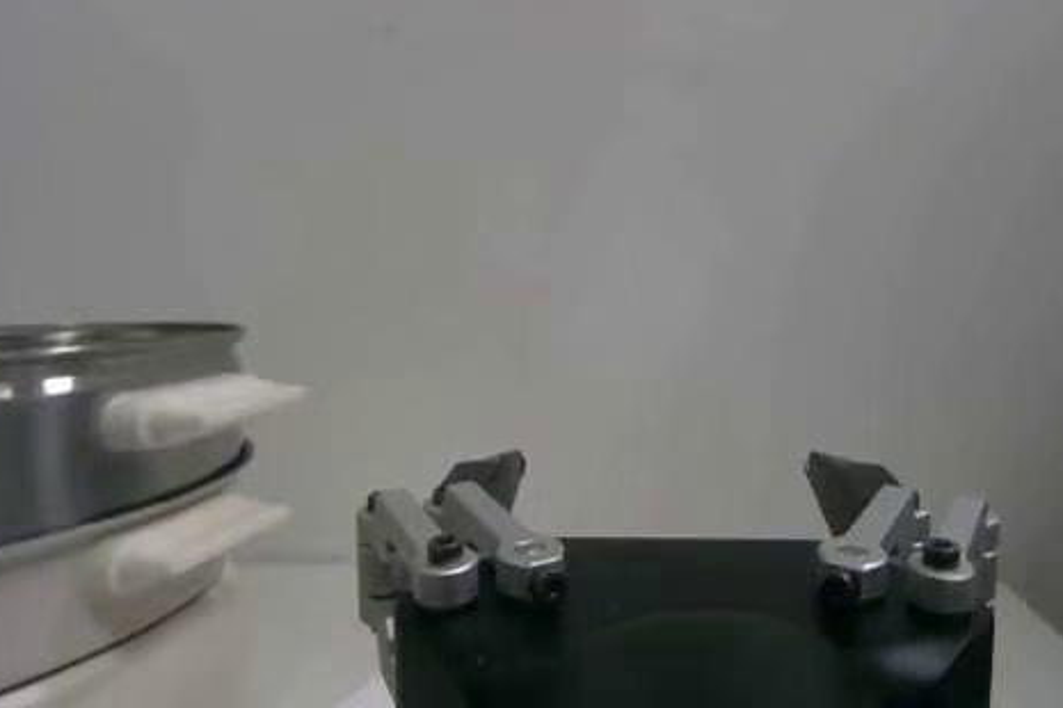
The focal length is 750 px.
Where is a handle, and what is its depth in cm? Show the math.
Position in the image: (158, 416)
Endpoints: (102, 427), (303, 392)
Size in the image = √((303 - 102)² + (427 - 392)²) = 204 px
Actual size ≈ 9.4 cm
Depth = focal length × actual size / size in the image = 750 × 9.4 / 204 = 34.6 cm
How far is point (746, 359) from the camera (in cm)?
63.5
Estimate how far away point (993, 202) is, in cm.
61.9
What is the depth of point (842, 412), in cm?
63.3
